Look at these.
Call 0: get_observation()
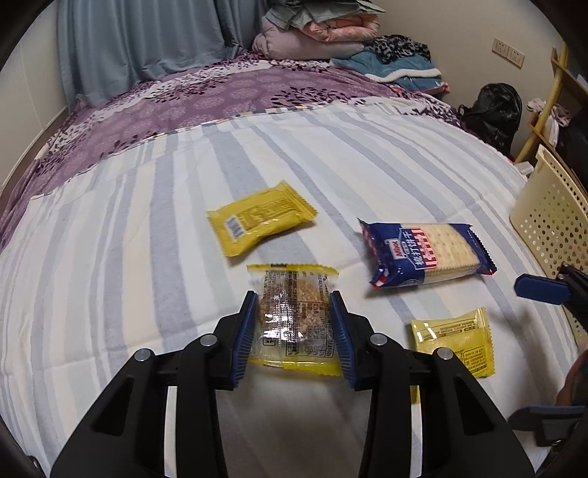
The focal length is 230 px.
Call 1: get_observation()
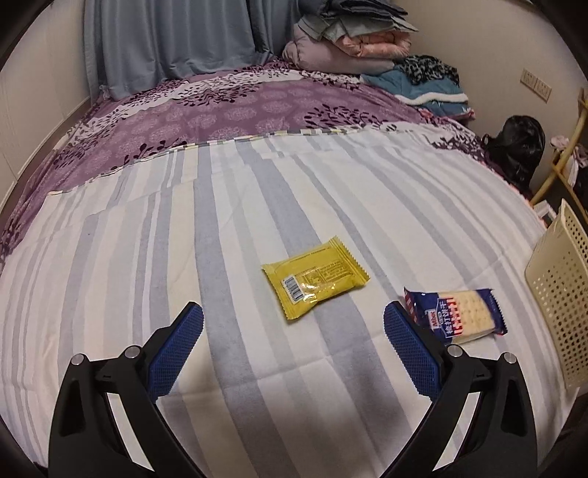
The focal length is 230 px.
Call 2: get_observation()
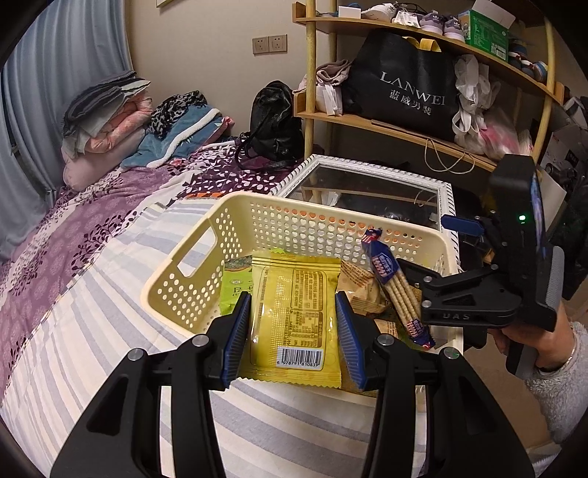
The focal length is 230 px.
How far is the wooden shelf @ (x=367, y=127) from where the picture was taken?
54.1 cm
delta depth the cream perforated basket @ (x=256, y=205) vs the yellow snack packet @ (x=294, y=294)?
17.8 cm
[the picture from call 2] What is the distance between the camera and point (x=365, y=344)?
7.7 cm
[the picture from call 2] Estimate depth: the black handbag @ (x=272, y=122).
72.3 cm
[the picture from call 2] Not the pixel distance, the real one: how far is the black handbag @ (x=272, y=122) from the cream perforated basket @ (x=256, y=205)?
57.0 cm
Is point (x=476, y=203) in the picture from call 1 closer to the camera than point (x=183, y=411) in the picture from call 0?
No
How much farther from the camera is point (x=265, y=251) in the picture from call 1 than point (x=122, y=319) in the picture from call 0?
8.3 cm
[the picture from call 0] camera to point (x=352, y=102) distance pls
58.6 cm
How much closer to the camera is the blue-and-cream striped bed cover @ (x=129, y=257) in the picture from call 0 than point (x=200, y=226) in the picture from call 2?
9.2 cm
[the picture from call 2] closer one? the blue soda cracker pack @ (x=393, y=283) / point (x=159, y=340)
The blue soda cracker pack @ (x=393, y=283)
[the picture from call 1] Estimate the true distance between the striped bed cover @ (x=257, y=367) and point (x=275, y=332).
3.1 cm
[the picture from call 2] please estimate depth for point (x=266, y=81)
83.8 cm
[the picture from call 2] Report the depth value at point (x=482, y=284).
12.1 cm
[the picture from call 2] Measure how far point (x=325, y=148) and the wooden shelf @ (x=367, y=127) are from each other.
36.4 cm
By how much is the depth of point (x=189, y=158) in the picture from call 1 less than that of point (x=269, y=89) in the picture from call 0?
19.6 cm
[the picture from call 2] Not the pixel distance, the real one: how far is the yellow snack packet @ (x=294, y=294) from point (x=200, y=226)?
17.8 cm
